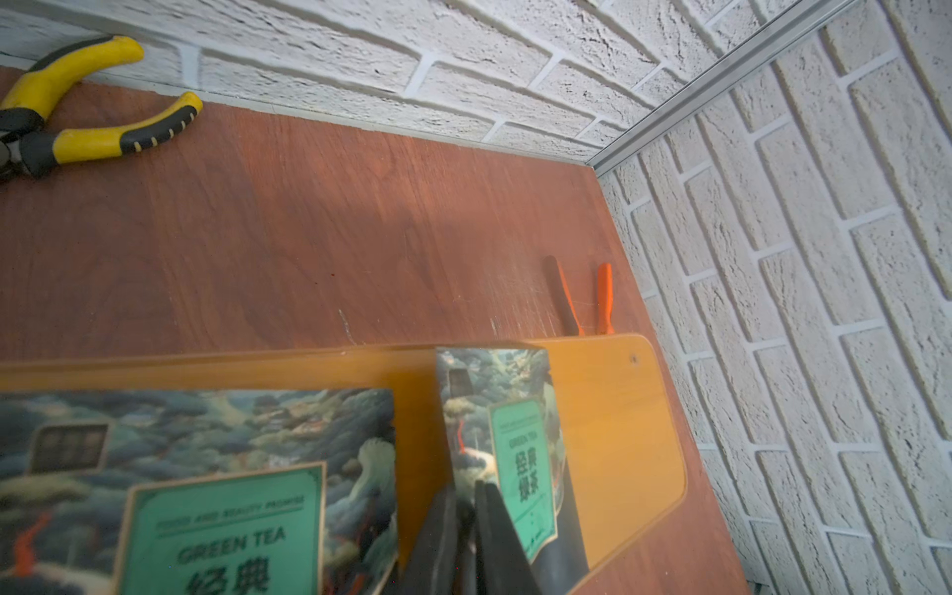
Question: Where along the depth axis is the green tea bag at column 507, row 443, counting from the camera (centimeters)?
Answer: 10.5 cm

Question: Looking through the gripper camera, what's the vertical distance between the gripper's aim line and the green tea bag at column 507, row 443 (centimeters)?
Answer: up by 0.5 cm

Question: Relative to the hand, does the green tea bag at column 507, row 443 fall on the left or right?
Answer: right

